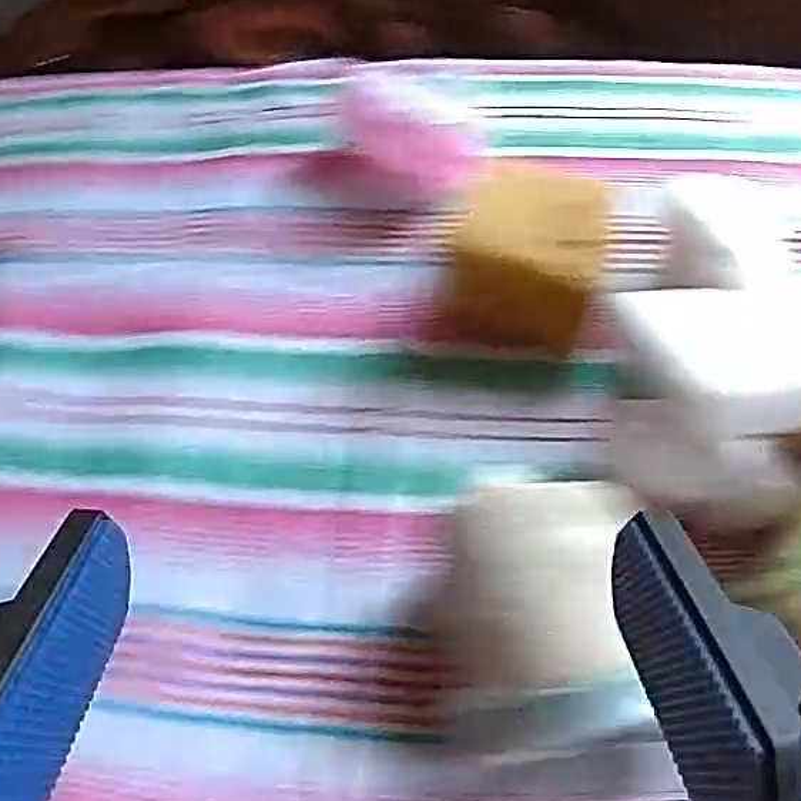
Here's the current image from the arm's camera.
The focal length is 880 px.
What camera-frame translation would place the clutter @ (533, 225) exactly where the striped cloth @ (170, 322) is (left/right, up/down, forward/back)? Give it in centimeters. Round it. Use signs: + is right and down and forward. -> (-13, 3, 3)
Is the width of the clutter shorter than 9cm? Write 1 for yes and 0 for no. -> 1
